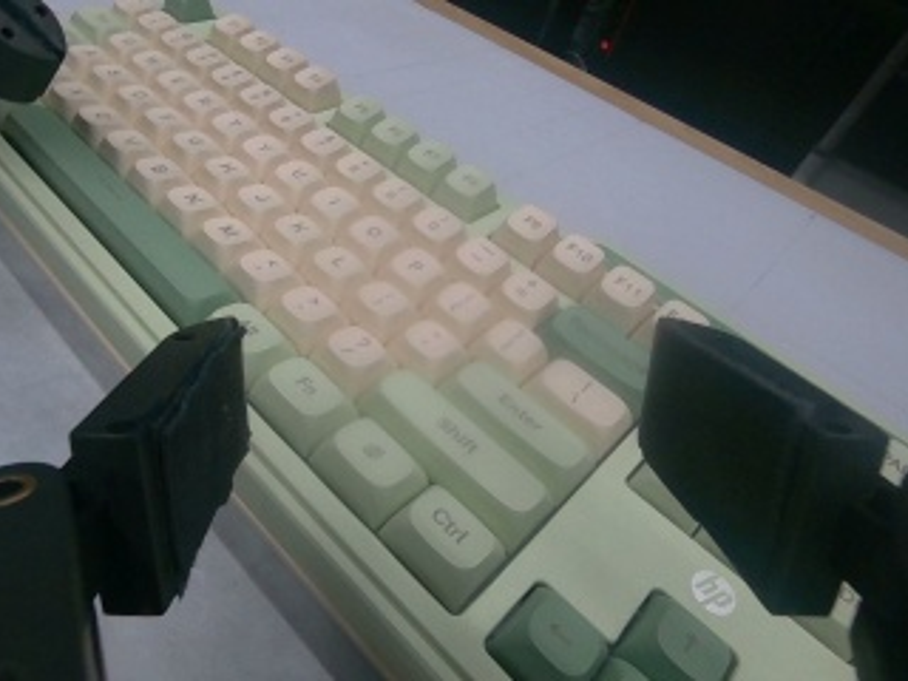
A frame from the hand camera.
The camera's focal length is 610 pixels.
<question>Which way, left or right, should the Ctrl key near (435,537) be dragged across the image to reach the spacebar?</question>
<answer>left</answer>
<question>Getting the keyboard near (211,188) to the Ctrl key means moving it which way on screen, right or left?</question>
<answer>right</answer>
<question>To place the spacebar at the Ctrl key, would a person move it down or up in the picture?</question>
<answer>down</answer>
